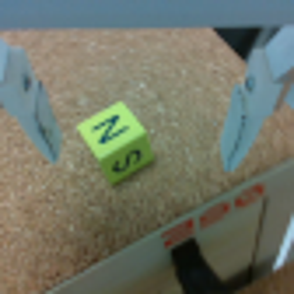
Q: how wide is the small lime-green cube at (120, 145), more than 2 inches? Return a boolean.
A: false
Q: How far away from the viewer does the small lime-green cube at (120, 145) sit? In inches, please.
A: The depth is 8.8 inches.
